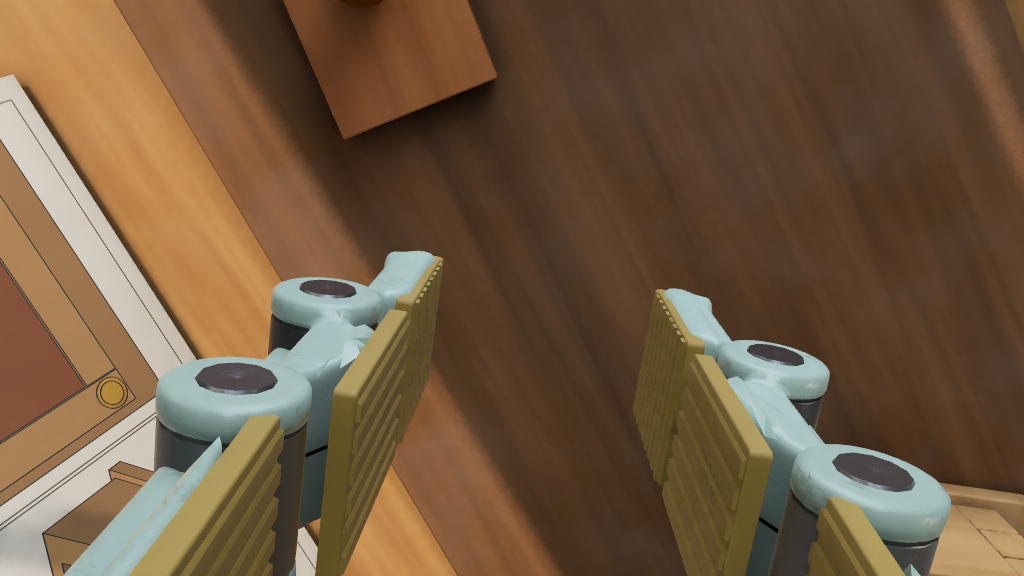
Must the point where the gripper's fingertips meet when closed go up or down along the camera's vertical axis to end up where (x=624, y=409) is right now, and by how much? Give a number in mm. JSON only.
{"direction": "down", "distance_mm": 34}

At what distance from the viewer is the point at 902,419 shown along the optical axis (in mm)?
382

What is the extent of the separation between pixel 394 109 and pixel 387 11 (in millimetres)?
35

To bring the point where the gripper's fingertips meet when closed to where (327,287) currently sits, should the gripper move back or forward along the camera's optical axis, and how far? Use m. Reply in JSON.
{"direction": "back", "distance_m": 0.024}

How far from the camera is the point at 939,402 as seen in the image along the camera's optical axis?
1.246 feet

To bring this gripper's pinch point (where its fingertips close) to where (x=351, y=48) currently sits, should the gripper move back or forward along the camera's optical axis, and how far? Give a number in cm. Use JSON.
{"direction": "forward", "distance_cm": 13.4}

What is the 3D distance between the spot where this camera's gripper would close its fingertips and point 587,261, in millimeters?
171

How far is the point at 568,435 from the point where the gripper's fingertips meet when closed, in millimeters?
193

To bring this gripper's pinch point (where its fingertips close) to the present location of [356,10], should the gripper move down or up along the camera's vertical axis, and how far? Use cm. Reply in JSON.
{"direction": "up", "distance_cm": 11.9}

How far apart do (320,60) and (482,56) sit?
6.0 centimetres

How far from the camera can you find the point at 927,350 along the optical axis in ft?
1.227

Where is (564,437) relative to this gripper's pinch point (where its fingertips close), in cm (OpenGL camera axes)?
(1.6, -4.6, -18.7)

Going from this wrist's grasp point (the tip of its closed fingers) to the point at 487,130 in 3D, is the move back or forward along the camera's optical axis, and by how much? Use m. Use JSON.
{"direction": "forward", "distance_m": 0.154}

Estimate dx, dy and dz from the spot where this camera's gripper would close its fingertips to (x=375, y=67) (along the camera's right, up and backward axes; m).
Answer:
(-0.057, 0.099, -0.135)

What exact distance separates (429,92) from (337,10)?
4.4 centimetres

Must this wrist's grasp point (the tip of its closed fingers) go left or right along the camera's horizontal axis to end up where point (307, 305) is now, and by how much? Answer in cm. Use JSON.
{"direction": "left", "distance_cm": 4.3}

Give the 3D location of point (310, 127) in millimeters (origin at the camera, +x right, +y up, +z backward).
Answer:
(-79, 63, -354)

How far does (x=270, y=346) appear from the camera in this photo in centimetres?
17.3

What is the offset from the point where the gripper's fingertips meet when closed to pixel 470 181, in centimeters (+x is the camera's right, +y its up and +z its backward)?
(-2.3, 6.0, -16.0)

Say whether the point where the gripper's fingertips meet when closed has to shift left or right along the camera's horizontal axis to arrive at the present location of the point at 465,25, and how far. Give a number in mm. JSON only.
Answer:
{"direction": "left", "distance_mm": 23}
